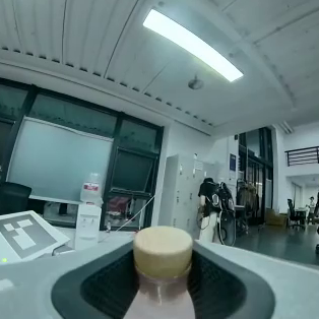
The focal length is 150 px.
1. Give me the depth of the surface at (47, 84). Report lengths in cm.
224.5 centimetres.
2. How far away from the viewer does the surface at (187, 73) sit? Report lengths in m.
2.094 metres.
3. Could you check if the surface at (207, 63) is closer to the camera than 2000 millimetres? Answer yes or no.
Yes.
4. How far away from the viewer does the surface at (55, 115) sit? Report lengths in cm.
247.3 centimetres.
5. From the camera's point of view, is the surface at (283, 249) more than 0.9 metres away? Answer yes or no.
Yes.
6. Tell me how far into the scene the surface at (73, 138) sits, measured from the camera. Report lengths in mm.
2552 millimetres.
